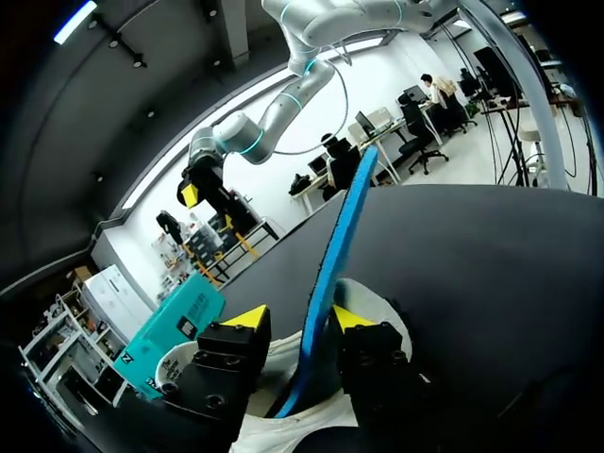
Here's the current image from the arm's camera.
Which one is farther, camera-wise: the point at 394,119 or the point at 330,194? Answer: point at 394,119
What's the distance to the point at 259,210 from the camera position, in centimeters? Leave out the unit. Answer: 307
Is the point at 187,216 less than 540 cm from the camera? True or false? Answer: true
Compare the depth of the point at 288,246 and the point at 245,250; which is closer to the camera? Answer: point at 288,246
